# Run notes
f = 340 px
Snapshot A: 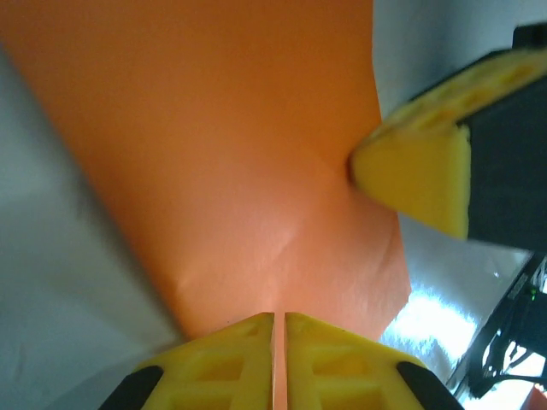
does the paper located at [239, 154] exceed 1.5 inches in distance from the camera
yep

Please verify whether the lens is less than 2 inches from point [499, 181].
nope

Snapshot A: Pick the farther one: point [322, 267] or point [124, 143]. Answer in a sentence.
For point [322, 267] versus point [124, 143], the deeper object is point [322, 267].

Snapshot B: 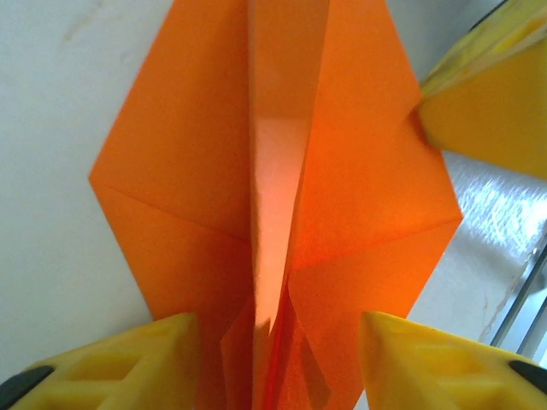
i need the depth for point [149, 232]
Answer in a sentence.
Measured from the camera, point [149, 232] is 3.7 inches away.

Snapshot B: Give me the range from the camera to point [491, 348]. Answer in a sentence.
Seen from the camera, point [491, 348] lies at a depth of 2.7 inches.

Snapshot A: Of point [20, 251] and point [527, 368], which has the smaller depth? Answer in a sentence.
Between point [20, 251] and point [527, 368], the lens is nearest to point [20, 251].

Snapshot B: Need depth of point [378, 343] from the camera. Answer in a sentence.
The range from the camera to point [378, 343] is 3.0 inches.

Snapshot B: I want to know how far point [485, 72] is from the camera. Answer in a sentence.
Point [485, 72] appears at a camera distance of 3.1 inches.

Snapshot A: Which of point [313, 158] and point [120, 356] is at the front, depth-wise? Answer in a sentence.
Between point [313, 158] and point [120, 356], the lens is nearest to point [120, 356].

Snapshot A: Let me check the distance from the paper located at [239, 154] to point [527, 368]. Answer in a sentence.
The vector from the paper located at [239, 154] to point [527, 368] has a length of 17.7 inches.

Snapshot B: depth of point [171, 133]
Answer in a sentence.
In camera coordinates, point [171, 133] has a depth of 3.7 inches.

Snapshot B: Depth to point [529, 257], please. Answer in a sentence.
Point [529, 257] appears at a camera distance of 7.9 inches.

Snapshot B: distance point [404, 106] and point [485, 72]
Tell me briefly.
Straight-line distance, point [404, 106] to point [485, 72]: 1.5 inches.

